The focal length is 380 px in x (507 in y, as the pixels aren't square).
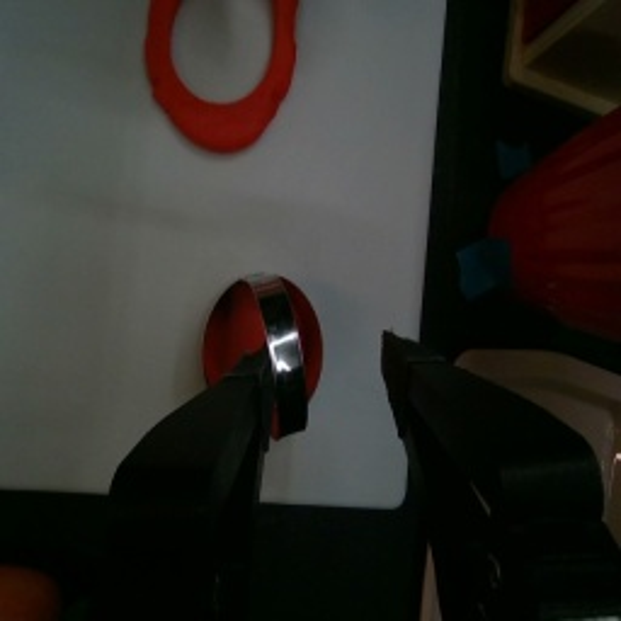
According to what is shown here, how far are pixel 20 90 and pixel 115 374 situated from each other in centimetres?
10.4

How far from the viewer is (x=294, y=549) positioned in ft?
0.647

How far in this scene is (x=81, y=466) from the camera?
173 mm

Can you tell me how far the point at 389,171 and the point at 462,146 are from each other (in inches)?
1.85

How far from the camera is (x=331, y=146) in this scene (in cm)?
19.9

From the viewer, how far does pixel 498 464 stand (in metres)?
0.071

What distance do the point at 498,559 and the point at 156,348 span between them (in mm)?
155

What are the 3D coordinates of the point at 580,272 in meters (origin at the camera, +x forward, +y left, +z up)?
(0.158, -0.115, 0.012)

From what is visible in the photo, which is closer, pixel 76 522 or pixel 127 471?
pixel 127 471

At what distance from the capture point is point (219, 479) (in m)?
0.075

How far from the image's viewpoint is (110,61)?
0.176 m

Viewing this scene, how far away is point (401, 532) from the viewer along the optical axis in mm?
209

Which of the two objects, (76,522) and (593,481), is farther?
(76,522)

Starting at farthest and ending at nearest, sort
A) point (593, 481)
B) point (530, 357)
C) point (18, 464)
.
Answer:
point (530, 357)
point (18, 464)
point (593, 481)

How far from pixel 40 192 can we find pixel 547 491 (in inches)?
8.03

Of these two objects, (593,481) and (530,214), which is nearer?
(593,481)

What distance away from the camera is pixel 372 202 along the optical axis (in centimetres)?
20.4

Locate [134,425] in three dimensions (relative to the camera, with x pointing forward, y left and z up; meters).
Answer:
(0.178, 0.082, -0.040)

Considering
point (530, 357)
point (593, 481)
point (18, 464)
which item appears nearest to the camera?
point (593, 481)

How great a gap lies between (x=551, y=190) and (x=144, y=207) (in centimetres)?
19.1

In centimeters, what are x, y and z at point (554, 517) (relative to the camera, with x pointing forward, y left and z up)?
(7.0, -4.6, -2.9)

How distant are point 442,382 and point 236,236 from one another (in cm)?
12.1

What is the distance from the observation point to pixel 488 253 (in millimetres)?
213
